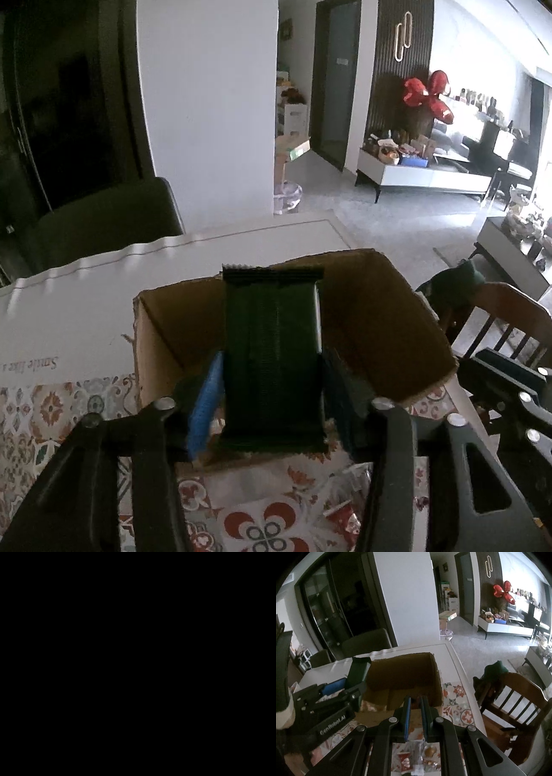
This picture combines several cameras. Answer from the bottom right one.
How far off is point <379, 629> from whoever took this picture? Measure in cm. About 59.0 cm from the camera.
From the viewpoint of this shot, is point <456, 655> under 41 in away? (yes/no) Yes.
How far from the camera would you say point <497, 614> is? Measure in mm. 1483 mm, roughly.
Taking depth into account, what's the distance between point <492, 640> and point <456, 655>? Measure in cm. ~199.9 cm
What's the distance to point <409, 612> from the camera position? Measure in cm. 113.3 cm.
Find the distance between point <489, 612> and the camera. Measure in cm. 148.1 cm.
